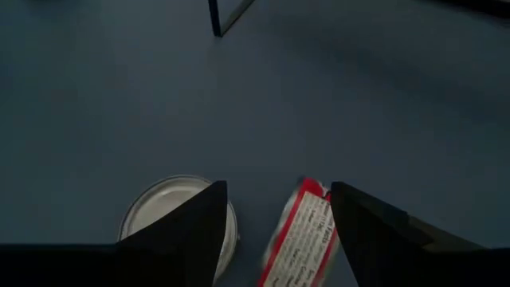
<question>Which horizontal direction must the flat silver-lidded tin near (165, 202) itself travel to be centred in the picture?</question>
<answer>Right.</answer>
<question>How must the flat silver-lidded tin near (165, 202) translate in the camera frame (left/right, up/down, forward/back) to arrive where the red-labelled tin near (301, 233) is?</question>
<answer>Right: 9.3 centimeters, down: 0.2 centimeters and back: 6.4 centimeters.</answer>
